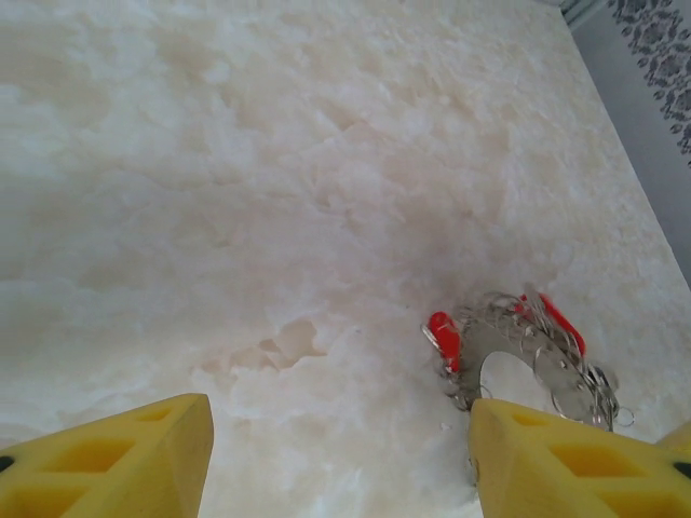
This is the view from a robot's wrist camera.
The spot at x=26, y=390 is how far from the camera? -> I'd say 19.8 cm.
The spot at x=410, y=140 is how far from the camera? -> I'd say 39.1 cm.
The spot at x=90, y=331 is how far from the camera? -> I'd say 21.8 cm.
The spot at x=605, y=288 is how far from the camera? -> I'd say 46.8 cm.
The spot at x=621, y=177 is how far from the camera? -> I'd say 58.2 cm.
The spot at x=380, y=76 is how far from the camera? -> I'd say 40.2 cm.
